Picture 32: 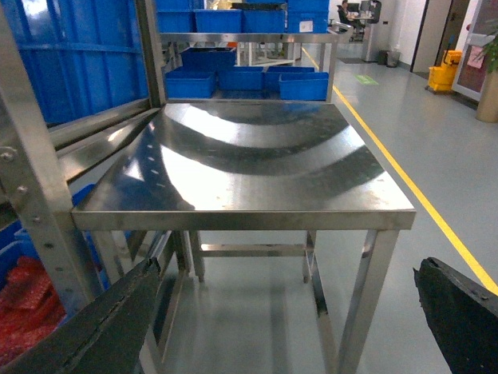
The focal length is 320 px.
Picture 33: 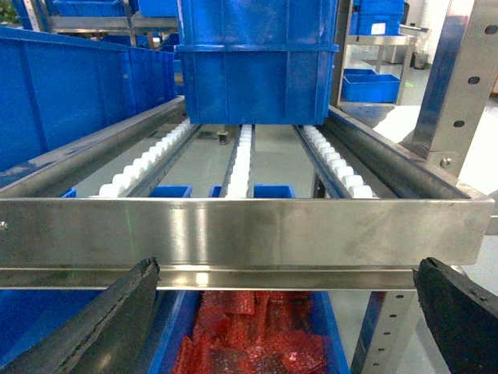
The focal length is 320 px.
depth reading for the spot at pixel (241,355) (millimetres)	667
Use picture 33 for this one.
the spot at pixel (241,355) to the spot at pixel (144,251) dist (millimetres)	486
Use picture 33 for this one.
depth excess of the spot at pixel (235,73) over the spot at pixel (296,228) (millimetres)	411
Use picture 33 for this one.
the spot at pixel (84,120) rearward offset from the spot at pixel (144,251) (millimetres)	277
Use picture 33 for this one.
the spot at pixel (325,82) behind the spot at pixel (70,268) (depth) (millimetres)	389
